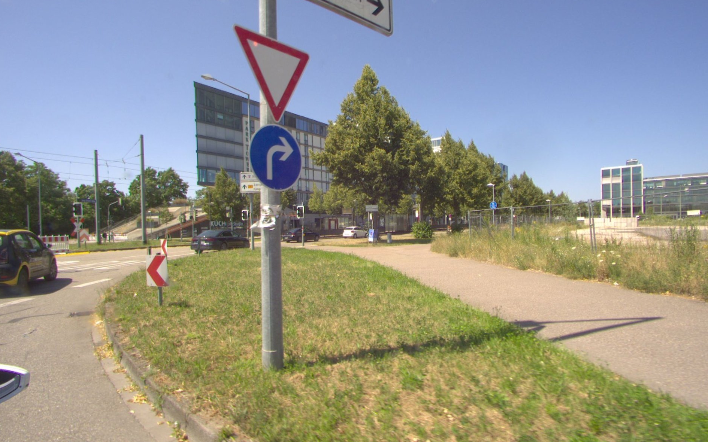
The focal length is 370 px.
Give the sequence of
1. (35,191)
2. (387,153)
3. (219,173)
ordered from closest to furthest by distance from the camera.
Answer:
(387,153)
(35,191)
(219,173)

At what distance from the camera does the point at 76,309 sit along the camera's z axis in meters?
6.95

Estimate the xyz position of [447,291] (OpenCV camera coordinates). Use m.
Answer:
(2.09, 1.53, 8.24)

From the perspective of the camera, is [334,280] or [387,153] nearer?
[334,280]

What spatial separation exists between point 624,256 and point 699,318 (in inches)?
180

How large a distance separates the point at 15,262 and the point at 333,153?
23418 mm

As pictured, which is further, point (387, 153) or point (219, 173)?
point (219, 173)

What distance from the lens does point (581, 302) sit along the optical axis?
6.58 m

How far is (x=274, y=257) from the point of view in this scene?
1797cm

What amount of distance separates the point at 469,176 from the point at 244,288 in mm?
41957

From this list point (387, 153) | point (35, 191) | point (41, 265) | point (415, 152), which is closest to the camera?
point (41, 265)

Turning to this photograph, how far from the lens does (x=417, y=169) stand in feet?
91.8

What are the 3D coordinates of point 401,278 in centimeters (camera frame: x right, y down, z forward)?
(122, 143, 954)

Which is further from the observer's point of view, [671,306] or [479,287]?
[479,287]

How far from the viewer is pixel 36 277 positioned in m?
9.42

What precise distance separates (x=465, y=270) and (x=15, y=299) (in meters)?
11.4

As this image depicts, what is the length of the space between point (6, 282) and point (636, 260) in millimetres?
13396

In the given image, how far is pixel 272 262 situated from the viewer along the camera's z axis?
48.8 ft

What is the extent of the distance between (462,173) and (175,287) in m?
41.9

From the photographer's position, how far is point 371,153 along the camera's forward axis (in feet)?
95.5

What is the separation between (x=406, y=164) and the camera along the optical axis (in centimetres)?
3372

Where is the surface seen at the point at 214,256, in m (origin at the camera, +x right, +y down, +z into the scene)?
(-6.35, 1.57, 16.74)

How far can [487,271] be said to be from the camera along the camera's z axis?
35.9 ft
